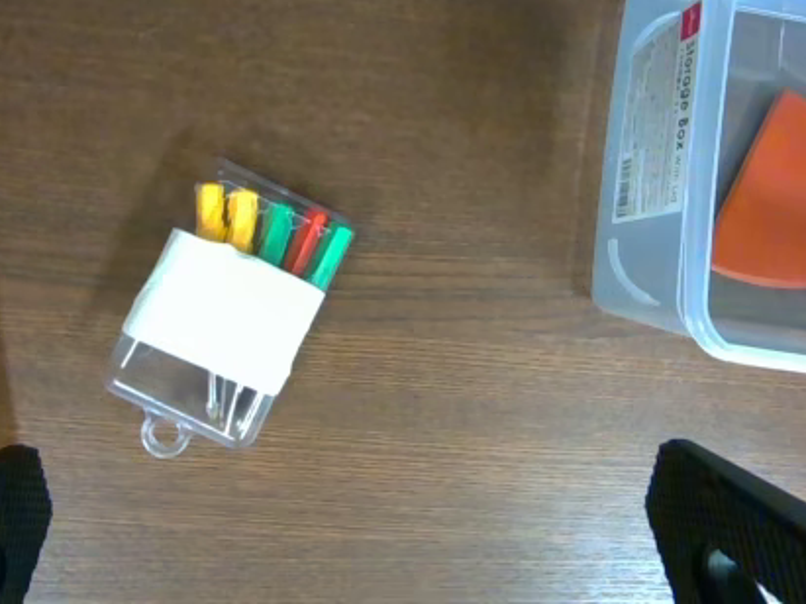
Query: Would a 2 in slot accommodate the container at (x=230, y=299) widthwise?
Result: No
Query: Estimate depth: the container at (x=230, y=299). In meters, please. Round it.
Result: The container at (x=230, y=299) sits 0.27 m from the camera.
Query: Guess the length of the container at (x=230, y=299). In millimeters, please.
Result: At full length, the container at (x=230, y=299) measures close to 135 mm.
